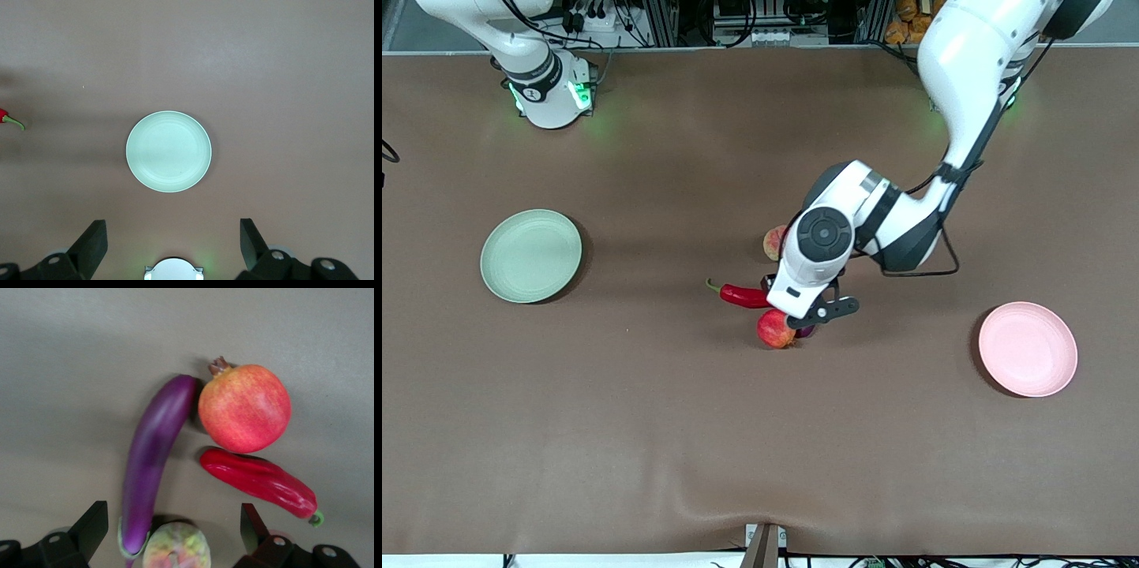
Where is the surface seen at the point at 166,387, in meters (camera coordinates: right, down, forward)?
(-0.021, -0.040, 0.210)

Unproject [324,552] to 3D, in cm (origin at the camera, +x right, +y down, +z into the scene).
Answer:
(5.8, 5.2, 9.5)

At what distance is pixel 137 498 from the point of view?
237 millimetres

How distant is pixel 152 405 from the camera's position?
21.1cm

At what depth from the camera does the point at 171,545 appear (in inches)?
9.39

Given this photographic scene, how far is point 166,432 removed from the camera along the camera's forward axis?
0.211 m

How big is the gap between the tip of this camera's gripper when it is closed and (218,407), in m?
0.088

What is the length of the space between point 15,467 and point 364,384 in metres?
0.398

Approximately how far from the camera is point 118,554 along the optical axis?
307 mm

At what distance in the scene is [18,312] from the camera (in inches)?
8.39

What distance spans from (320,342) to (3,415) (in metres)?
0.339

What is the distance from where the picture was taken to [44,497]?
0.279 meters

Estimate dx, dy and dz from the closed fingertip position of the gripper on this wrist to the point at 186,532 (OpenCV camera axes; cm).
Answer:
(0.7, 5.3, 9.1)

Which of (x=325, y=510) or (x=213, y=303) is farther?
(x=325, y=510)

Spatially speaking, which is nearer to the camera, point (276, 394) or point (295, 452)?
point (276, 394)

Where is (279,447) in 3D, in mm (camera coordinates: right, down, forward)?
(102, 19, 253)

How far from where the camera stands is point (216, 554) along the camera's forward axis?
303 mm

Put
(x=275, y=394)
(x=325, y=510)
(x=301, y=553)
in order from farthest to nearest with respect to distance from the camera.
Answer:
1. (x=325, y=510)
2. (x=275, y=394)
3. (x=301, y=553)

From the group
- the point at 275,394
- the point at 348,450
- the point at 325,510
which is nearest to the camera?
the point at 275,394

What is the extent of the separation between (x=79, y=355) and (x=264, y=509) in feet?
0.891

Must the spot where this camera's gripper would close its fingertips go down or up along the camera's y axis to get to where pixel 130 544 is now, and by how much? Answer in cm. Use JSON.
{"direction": "down", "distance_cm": 6.9}

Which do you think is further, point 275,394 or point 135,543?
point 135,543

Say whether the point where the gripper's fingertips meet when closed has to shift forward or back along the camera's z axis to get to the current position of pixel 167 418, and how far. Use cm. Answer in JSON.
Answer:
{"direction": "forward", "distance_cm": 4.1}

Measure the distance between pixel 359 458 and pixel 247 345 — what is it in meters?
0.182

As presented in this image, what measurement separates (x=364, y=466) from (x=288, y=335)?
0.578ft

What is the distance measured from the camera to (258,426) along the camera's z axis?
17.7 cm

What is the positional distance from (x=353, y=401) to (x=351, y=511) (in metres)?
0.141
